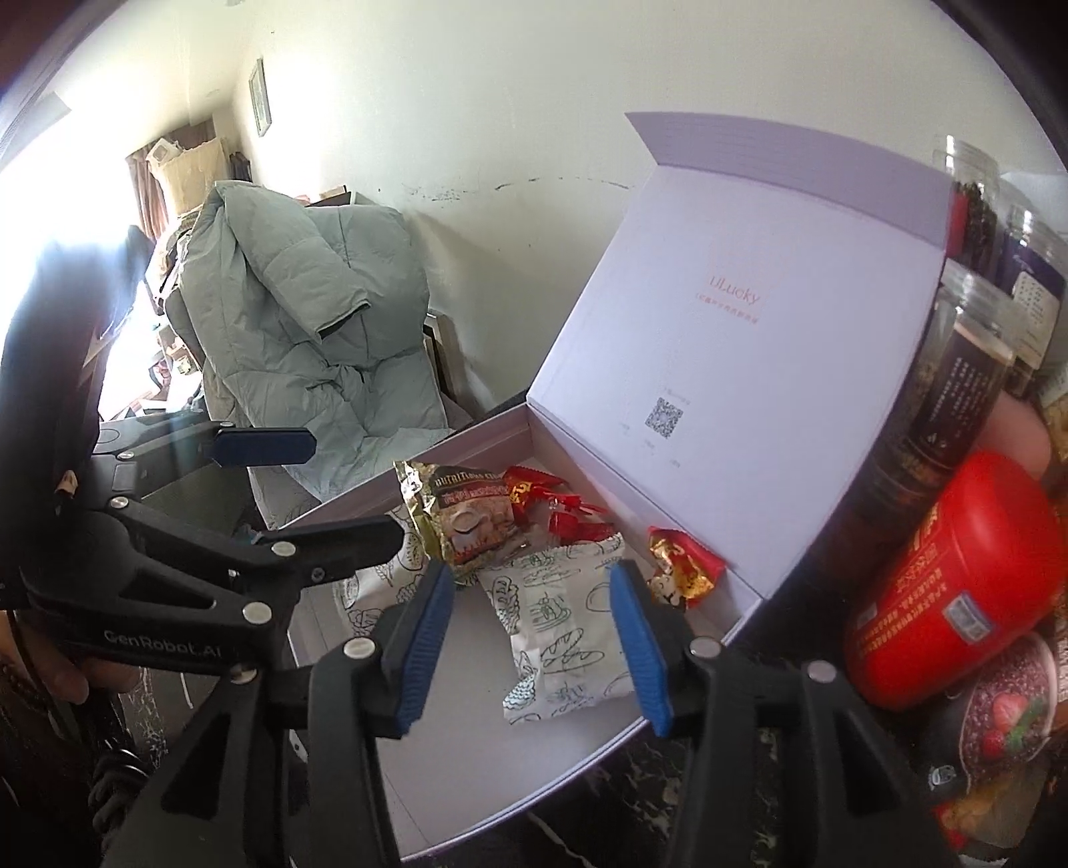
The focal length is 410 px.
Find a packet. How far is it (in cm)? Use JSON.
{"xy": [461, 507], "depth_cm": 22.4}
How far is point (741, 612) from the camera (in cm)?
19.8
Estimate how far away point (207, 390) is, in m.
0.586
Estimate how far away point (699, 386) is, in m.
0.220
